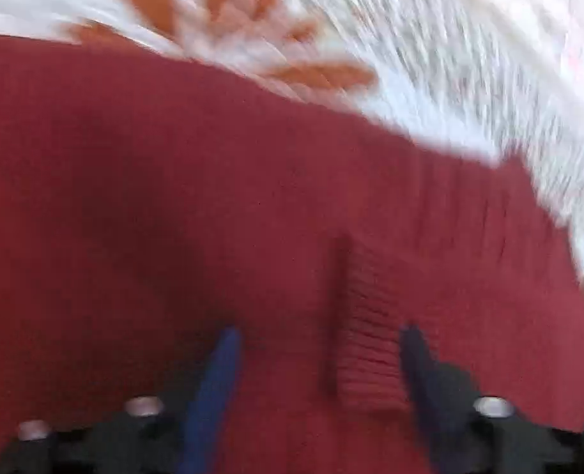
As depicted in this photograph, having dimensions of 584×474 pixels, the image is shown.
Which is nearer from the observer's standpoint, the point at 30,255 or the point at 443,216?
the point at 30,255

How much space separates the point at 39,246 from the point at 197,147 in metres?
0.07

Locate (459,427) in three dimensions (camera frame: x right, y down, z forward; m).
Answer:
(0.035, 0.041, 0.071)

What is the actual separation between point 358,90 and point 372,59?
3.6cm

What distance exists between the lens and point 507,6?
1.283ft

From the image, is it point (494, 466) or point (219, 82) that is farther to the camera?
point (219, 82)

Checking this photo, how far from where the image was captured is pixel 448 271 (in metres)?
0.20

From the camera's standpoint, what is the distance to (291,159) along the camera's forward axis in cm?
16.5

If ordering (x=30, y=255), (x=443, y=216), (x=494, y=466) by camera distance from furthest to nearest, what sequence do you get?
(x=443, y=216) > (x=30, y=255) > (x=494, y=466)

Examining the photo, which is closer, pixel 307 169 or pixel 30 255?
pixel 30 255

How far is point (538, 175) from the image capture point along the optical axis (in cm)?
31.7

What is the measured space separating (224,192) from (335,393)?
0.09 m

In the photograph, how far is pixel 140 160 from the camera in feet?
0.42

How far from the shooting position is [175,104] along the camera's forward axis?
14.2 cm

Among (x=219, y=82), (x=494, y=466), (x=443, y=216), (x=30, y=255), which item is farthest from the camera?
(x=443, y=216)

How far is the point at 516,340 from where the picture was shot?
0.715 feet

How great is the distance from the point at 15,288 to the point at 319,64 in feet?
0.59

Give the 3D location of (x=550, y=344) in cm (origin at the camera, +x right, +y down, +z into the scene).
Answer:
(19.4, 8.2, 24.4)

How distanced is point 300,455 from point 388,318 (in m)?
0.07

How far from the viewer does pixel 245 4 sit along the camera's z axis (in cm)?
18.2

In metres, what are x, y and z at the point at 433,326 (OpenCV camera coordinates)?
(0.069, 0.044, 0.182)

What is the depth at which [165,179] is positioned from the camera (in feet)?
0.43

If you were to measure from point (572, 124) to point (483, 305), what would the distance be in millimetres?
368
